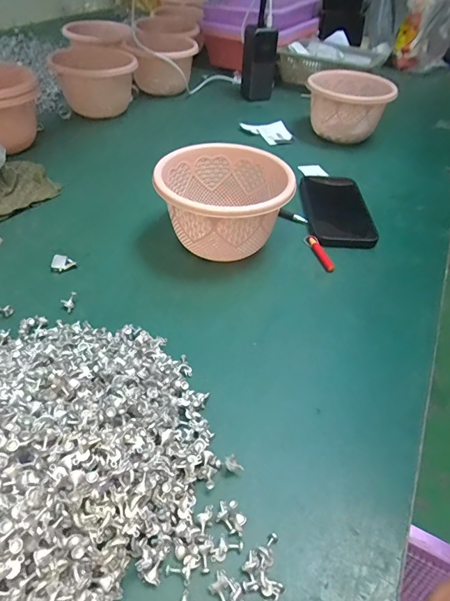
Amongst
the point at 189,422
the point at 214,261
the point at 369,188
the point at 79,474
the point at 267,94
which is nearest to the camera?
the point at 79,474

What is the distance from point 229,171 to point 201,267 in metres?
0.13

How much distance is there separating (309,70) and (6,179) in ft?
2.04

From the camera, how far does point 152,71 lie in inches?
29.35

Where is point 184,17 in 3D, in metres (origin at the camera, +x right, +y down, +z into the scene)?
(-0.089, -0.620, 0.864)

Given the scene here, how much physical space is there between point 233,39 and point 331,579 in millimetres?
915

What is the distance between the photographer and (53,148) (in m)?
0.61

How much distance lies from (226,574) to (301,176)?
0.52 m

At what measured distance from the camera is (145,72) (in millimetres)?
751

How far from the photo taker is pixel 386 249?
48.0 cm

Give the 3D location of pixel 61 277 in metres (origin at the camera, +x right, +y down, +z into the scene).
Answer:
(-0.169, -0.024, 0.414)

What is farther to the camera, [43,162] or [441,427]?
[441,427]

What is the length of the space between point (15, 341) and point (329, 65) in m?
0.81

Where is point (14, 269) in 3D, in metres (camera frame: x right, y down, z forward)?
(-0.219, -0.033, 0.418)

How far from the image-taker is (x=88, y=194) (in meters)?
0.53

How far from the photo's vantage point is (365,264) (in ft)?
1.52

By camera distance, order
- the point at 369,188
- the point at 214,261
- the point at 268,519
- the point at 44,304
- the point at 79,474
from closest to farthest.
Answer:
1. the point at 79,474
2. the point at 268,519
3. the point at 44,304
4. the point at 214,261
5. the point at 369,188

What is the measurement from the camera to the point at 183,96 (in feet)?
2.61

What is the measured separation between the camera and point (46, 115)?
2.226ft

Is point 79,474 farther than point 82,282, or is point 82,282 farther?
point 82,282

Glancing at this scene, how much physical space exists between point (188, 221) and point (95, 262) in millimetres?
115

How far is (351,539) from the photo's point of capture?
259 mm

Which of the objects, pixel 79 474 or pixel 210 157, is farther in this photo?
pixel 210 157
